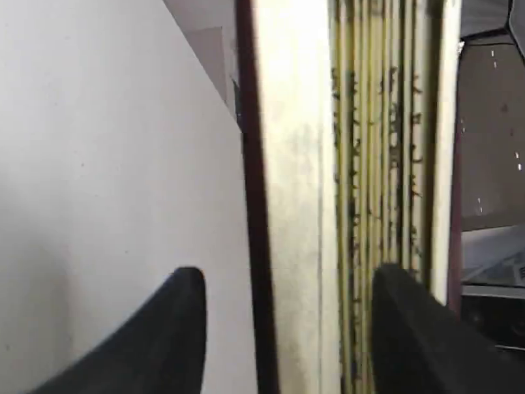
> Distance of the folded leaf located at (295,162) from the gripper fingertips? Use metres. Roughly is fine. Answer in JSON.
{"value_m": 0.03}
